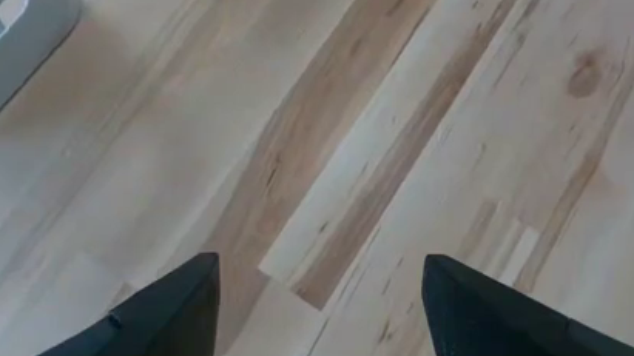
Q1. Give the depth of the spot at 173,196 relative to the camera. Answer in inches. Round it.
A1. 11 inches

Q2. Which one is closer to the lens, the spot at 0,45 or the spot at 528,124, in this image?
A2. the spot at 0,45

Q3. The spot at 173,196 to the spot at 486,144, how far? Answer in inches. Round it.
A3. 8 inches

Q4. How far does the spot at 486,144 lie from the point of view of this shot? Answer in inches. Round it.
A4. 13 inches

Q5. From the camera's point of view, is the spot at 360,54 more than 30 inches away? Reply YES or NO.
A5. NO

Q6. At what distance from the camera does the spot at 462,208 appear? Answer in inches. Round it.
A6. 12 inches

